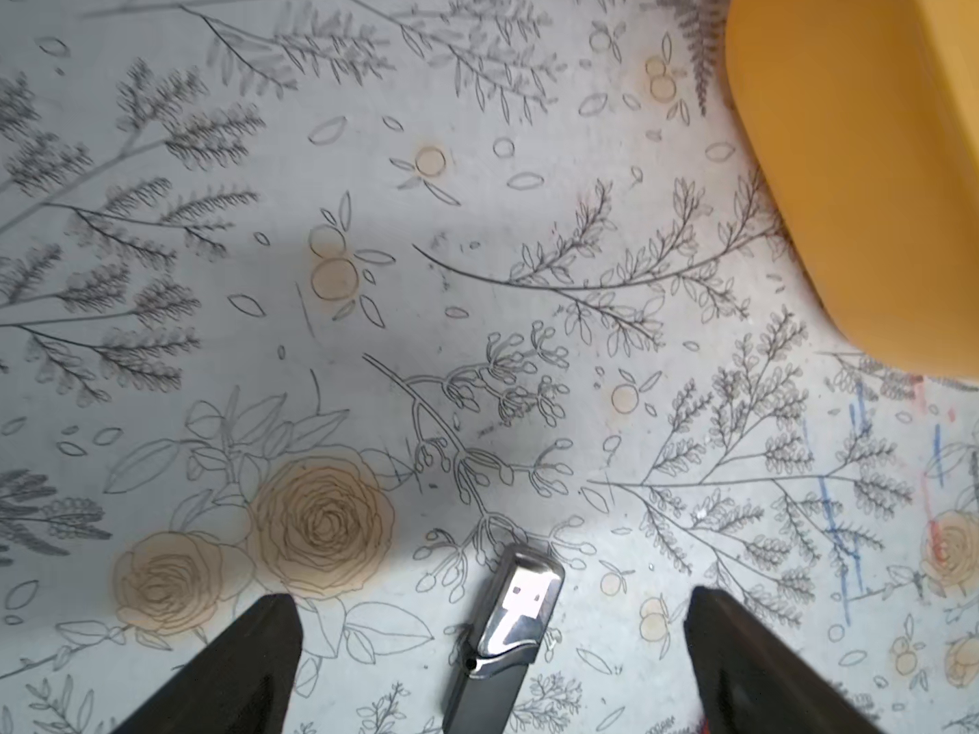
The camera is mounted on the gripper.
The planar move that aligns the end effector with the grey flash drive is 1 cm right and 4 cm down.
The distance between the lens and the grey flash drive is 13 cm.
